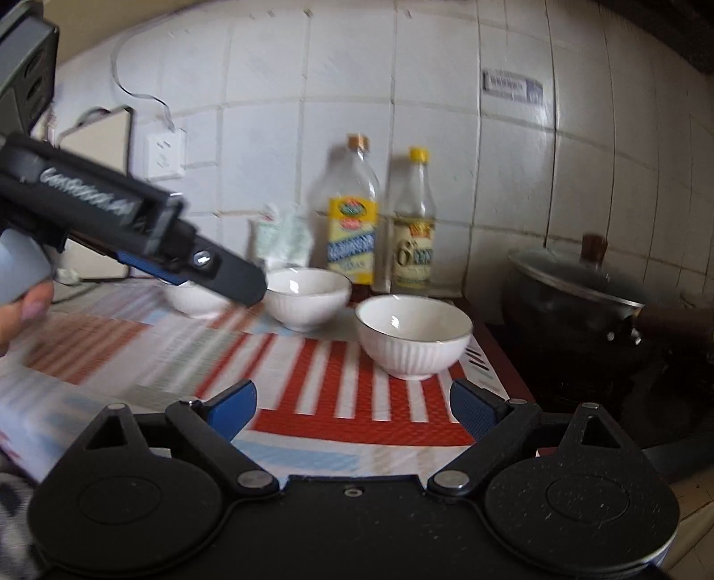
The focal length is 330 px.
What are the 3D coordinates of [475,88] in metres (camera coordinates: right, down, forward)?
(0.214, -0.381, 0.452)

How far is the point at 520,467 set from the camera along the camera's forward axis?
56mm

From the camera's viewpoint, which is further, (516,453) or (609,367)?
(609,367)

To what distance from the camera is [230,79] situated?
0.47 meters

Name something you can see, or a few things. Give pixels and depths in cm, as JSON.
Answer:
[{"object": "worktop", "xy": [339, 402], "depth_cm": 28.9}]

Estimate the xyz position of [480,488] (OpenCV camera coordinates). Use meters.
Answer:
(0.025, 0.035, 0.055)

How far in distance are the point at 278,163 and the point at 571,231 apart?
55.5 centimetres

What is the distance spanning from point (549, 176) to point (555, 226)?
3.72 inches

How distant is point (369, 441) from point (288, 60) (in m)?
0.59

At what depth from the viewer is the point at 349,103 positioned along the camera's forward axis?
481mm

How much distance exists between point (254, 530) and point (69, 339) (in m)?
0.49

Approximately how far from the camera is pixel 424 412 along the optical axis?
27.9cm

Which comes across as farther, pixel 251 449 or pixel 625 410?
pixel 625 410

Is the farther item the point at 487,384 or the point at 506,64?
the point at 506,64

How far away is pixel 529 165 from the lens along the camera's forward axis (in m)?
0.49

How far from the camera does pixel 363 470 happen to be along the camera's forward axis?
0.21m

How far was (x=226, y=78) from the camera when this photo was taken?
0.47 m

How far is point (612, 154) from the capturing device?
455 mm
